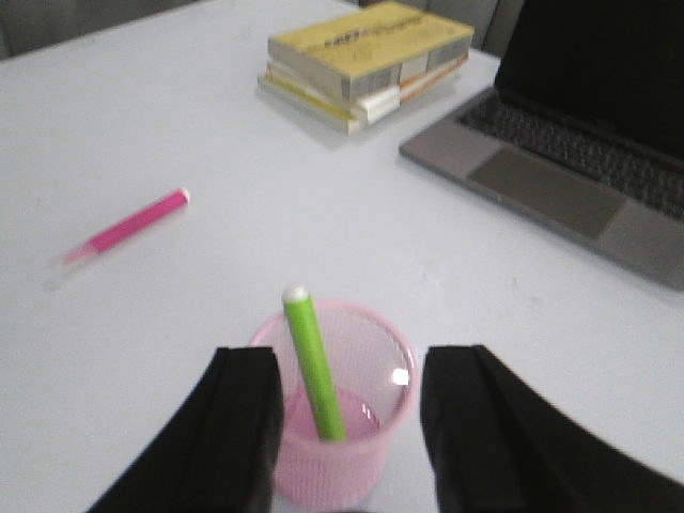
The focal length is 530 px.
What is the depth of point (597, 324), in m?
0.418
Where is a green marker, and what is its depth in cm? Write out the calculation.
Location: (297, 304)
Edge pixels: (300, 368), (326, 361)
Size in the image = √((326 - 300)² + (368 - 361)²) = 27 px
Actual size ≈ 1.4 cm
Depth = focal length · actual size / size in the image = 530 · 1.4 / 27 = 27.5 cm
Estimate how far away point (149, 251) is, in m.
0.444
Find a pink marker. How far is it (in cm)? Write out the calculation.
Location: (169, 203)
Edge pixels: (63, 263), (187, 194)
Size in the image = √((187 - 63)² + (263 - 194)²) = 142 px
Actual size ≈ 11.5 cm
Depth = focal length · actual size / size in the image = 530 · 11.5 / 142 = 42.9 cm
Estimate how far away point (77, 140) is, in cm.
54.7
